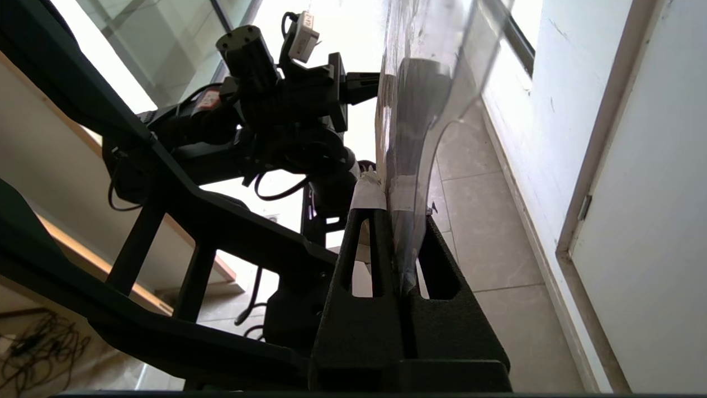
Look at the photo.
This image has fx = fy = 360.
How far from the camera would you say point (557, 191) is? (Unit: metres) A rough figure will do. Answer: Estimated at 1.04m.
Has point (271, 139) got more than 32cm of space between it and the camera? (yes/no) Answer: Yes
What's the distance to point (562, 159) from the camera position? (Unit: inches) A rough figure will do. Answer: Its depth is about 38in.
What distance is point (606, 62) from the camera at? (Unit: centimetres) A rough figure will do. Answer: About 70cm from the camera.
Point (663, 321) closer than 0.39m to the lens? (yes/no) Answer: No
